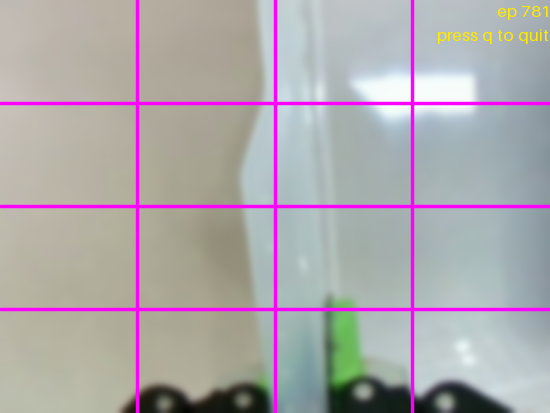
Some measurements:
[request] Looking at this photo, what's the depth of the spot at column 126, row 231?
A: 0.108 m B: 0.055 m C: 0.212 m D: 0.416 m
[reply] C
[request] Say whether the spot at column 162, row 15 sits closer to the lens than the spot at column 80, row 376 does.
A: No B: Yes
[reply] B
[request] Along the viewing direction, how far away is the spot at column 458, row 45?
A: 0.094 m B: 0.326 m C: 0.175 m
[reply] C
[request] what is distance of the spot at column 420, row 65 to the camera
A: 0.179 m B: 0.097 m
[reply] A
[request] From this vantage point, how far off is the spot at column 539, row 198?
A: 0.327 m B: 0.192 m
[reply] B
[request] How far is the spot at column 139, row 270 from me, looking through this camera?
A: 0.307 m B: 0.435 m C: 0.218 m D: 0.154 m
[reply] C
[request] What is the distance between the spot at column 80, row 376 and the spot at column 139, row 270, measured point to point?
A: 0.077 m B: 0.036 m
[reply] A
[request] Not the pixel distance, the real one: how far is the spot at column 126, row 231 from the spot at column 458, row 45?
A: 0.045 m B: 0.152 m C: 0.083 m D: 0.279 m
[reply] B
